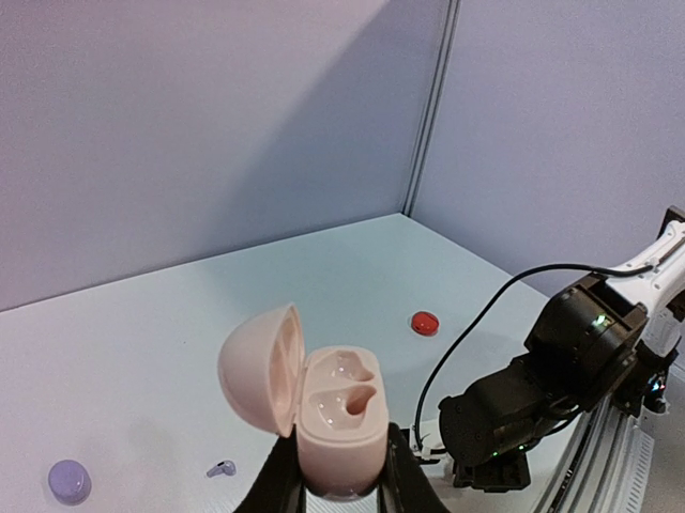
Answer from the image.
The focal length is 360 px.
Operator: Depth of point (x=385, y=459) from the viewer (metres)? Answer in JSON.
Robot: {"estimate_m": 0.075}
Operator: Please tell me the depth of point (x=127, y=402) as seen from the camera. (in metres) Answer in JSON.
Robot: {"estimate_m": 0.383}
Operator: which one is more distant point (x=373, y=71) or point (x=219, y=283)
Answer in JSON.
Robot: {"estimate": "point (x=373, y=71)"}
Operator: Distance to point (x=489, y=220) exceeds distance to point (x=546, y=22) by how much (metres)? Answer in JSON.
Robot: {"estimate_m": 0.269}
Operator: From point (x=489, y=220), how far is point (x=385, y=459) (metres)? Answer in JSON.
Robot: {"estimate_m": 0.963}
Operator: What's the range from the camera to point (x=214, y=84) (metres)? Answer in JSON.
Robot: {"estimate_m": 0.549}
